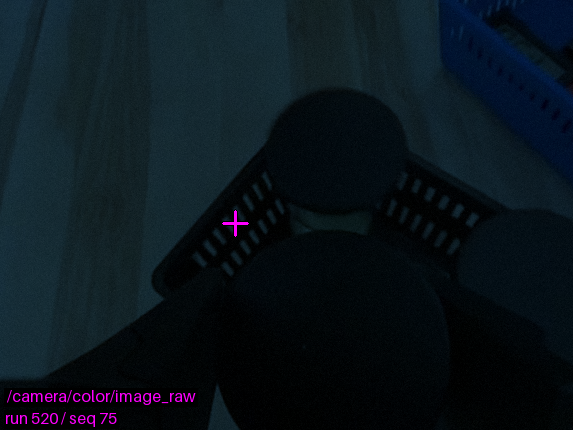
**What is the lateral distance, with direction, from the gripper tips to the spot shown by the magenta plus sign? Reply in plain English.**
My estimate is 30 millimeters left.

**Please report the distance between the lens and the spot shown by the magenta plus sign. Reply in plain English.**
About 211 millimeters.

